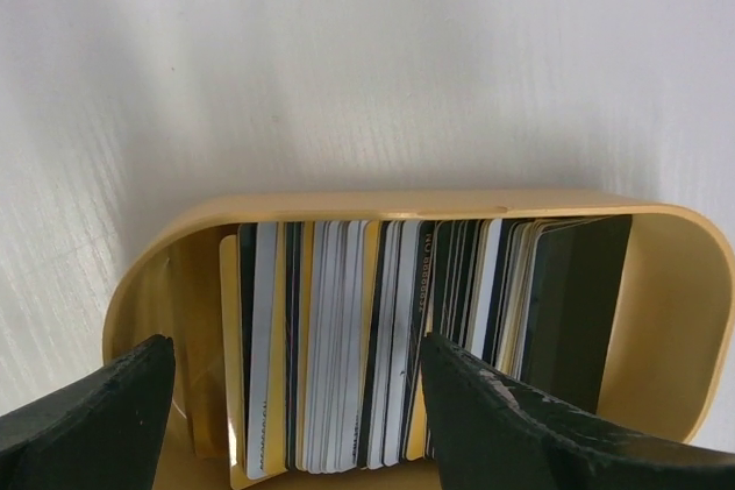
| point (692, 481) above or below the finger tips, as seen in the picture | Below. |
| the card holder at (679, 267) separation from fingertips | 12.9 cm. |
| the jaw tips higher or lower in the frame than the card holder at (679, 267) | Lower. |
